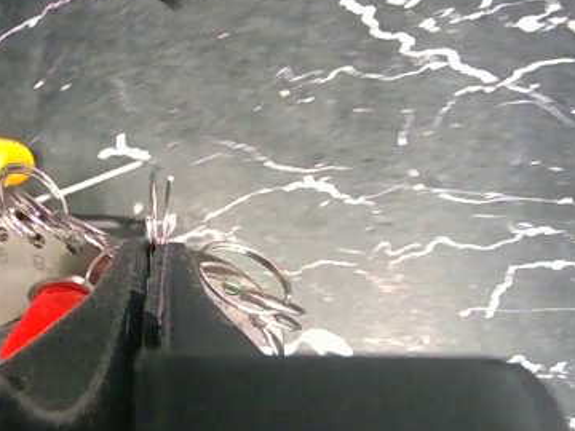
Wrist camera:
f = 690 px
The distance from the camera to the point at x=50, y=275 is 17.1 centimetres.
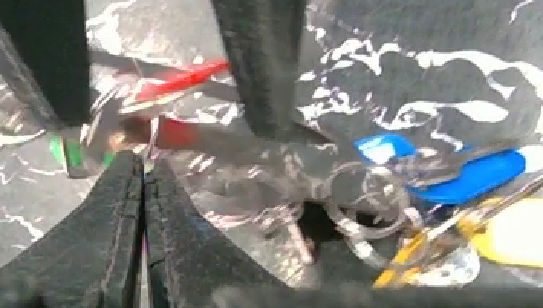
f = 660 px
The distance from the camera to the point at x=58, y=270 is 7.9 centimetres.
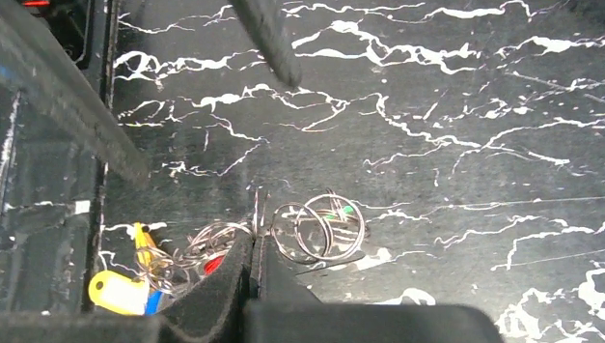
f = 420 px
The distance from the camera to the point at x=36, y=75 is 10.1 centimetres.
